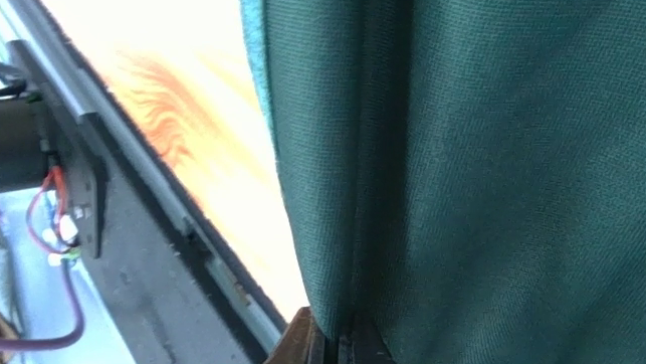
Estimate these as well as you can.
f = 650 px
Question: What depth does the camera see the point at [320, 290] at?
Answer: around 13 centimeters

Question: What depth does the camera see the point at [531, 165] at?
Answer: around 14 centimeters

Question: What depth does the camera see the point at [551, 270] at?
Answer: around 14 centimeters

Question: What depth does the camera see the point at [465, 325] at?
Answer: around 16 centimeters

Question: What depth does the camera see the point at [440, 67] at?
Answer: around 15 centimeters

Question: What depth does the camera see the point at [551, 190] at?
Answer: around 14 centimeters

